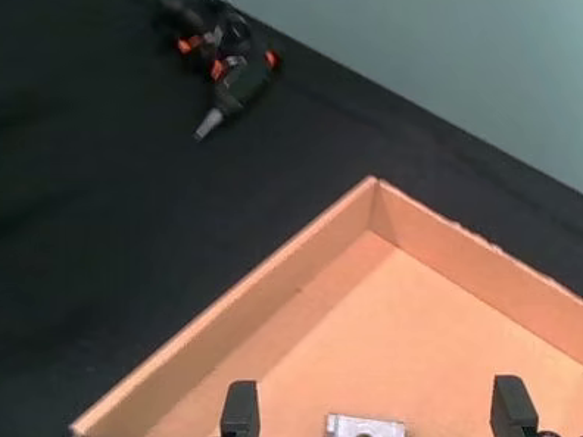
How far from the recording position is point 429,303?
32.2cm

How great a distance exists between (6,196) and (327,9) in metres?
0.596

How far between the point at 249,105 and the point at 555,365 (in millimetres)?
275

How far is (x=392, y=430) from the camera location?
0.870 ft

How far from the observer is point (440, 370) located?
0.963 feet

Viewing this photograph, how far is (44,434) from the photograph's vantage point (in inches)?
10.37

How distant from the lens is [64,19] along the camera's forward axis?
0.509m

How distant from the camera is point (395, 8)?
745 millimetres

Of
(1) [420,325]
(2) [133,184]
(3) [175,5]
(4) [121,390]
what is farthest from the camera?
(3) [175,5]

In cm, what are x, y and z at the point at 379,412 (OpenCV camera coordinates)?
(4.2, 9.3, 27.6)

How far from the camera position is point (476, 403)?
28.2cm

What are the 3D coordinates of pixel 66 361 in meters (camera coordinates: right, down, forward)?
(-0.108, 0.069, 0.288)

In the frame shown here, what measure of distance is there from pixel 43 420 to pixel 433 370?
185mm

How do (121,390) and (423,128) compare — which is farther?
(423,128)

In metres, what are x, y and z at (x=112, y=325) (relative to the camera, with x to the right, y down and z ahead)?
(-0.091, 0.055, 0.303)

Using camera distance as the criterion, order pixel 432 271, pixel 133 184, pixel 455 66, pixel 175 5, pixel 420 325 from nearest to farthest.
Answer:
pixel 420 325 < pixel 432 271 < pixel 133 184 < pixel 175 5 < pixel 455 66

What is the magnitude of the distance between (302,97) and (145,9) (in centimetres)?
18.6

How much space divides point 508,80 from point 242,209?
46.2cm

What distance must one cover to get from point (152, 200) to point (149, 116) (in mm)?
85

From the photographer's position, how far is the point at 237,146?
0.407 meters

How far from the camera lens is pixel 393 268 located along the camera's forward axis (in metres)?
0.338

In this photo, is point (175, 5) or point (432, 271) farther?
point (175, 5)
